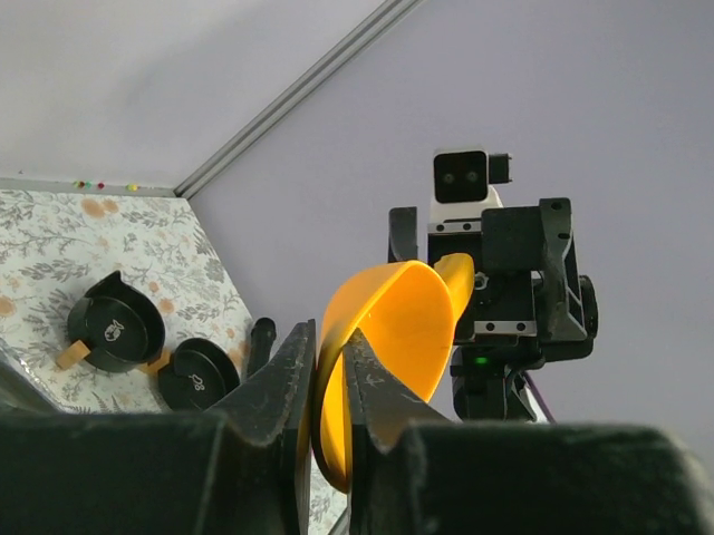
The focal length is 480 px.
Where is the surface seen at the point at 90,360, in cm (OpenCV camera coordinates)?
(-34.6, 12.1, 60.2)

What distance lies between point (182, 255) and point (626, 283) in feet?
2.552

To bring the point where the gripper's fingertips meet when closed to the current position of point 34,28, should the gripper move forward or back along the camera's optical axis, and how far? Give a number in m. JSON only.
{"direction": "forward", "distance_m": 0.348}

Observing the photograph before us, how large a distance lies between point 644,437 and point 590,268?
847mm

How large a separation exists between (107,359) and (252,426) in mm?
623

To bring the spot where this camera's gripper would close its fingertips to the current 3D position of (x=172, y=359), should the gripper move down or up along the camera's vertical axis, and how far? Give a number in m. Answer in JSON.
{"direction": "down", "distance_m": 0.114}

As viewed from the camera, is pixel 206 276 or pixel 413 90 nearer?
pixel 413 90

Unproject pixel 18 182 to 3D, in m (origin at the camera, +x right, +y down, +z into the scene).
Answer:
(-0.500, -0.126, 0.680)

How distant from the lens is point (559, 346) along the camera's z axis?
1.373 feet

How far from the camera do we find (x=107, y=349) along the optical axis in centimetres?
62.6

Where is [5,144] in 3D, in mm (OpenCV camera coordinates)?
(-476, -167, 622)

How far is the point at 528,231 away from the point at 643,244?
54.0 cm

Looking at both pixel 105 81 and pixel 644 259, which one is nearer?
pixel 105 81

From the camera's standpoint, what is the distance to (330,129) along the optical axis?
0.921 meters

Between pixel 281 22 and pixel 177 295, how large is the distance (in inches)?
18.99

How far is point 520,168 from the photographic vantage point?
82.0 centimetres

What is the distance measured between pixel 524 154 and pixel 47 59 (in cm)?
70.0

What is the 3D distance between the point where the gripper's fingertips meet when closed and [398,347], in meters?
0.038

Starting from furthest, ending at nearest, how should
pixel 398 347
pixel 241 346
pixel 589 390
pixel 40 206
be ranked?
1. pixel 241 346
2. pixel 589 390
3. pixel 40 206
4. pixel 398 347

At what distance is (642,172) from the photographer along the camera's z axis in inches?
30.02

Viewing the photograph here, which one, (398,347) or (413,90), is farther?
(413,90)

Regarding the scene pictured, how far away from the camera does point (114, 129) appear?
72.9 cm

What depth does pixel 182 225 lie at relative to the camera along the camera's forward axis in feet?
3.140

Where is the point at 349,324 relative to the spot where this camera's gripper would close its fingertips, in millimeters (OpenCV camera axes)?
(7, -5, -19)

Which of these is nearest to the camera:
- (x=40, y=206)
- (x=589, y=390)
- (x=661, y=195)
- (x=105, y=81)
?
(x=105, y=81)

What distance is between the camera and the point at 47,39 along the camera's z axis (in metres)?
0.519

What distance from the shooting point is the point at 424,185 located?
2.869 feet
